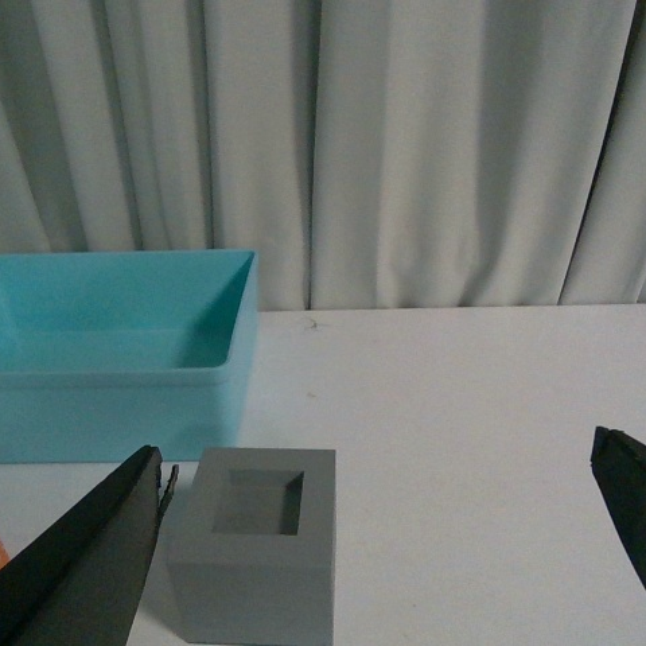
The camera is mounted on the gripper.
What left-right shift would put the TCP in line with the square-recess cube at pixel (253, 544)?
4.1 centimeters left or so.
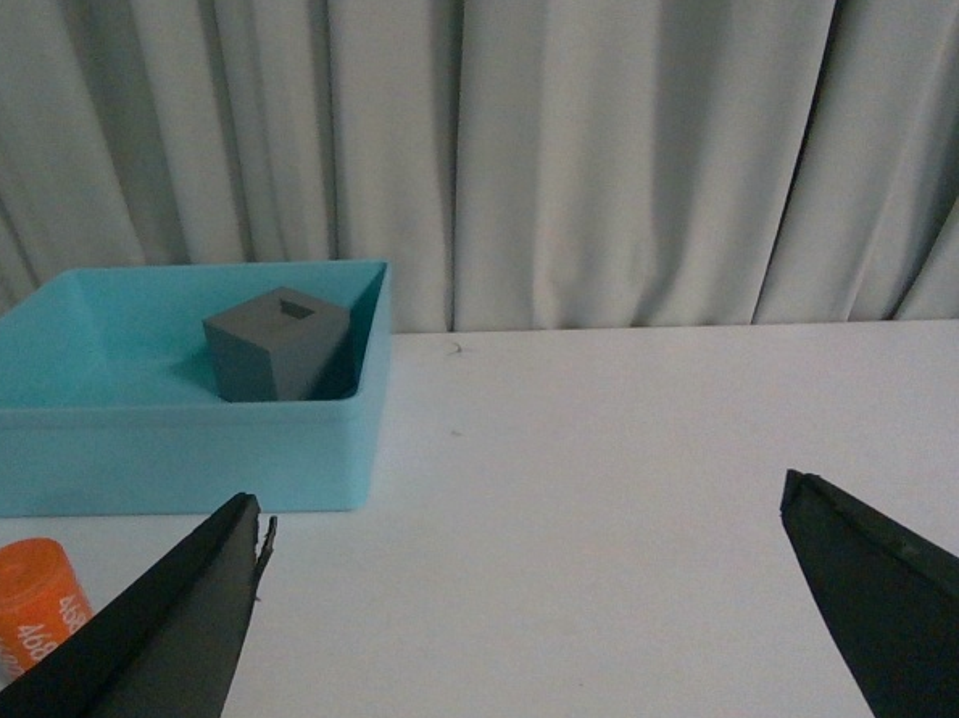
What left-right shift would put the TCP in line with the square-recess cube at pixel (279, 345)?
13.9 centimeters left or so.
